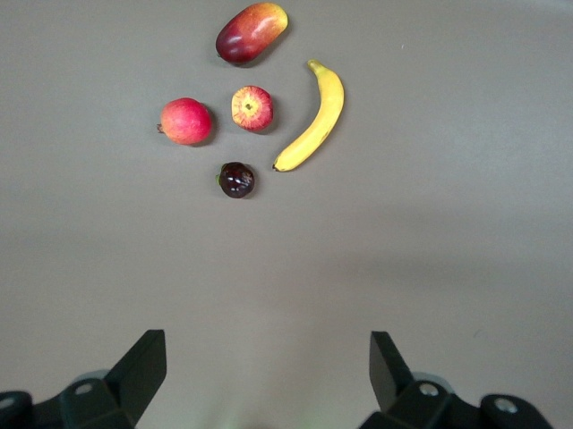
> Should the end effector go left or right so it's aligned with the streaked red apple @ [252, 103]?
Left.
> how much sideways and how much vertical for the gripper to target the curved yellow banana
Right 2.0 cm / up 13.1 cm.
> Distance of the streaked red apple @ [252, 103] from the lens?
53.6 cm.
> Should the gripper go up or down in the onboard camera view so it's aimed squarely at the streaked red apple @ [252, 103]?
Up.
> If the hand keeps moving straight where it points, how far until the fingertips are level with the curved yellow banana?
41.9 cm.
